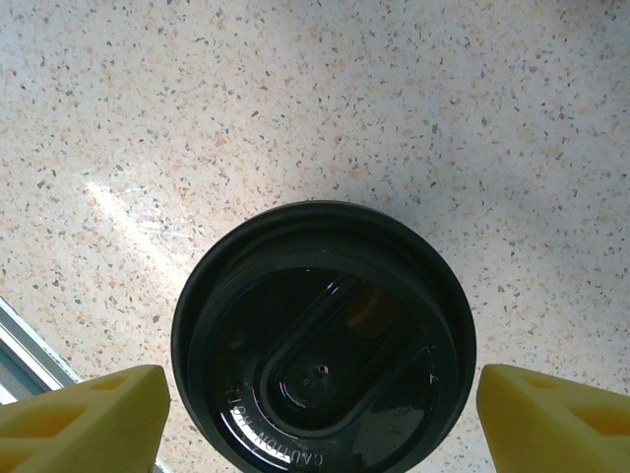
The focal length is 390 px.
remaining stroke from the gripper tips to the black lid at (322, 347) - 11 mm
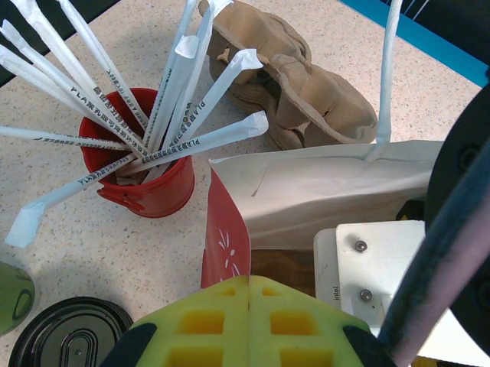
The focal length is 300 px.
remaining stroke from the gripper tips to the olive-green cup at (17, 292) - 120 mm
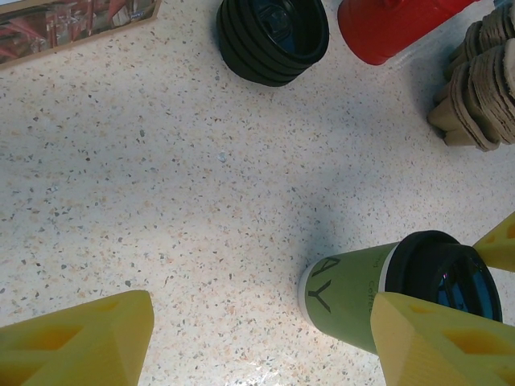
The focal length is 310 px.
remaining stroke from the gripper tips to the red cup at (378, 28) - 316 mm
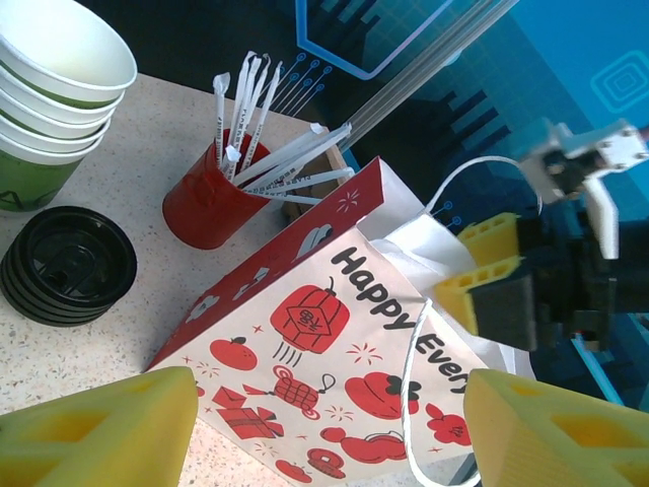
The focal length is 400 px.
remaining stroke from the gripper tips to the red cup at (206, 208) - 324 mm
